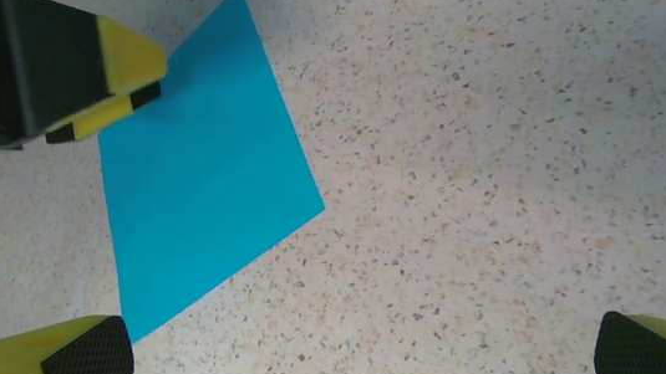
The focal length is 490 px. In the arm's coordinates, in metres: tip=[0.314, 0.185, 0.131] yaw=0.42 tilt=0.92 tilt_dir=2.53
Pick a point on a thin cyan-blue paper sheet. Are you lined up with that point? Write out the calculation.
Thin cyan-blue paper sheet: at (209, 182)
Spot straight below the gripper: (537, 320)
Error right in the picture ≈ -0.202 m
Error up in the picture ≈ 0.085 m
Picture right, in the arm's axes = (cos(yaw), sin(yaw)) = (cos(0.42), sin(0.42)) = (0.913, 0.408)
Picture up, in the arm's axes = (-sin(yaw), cos(yaw)) = (-0.408, 0.913)
Move = error right × picture right + error up × picture up = -0.202 × (0.913, 0.408) + 0.085 × (-0.408, 0.913) = (-0.219, -0.005) m
Goal = tip + move = (0.314, 0.185) + (-0.219, -0.005) = (0.095, 0.180) m
Distance to move = √((-0.219)² + (-0.005)²) = 0.219 m
Lined up (within 0.02 m)? 0.219 ≥ 0.02, so no
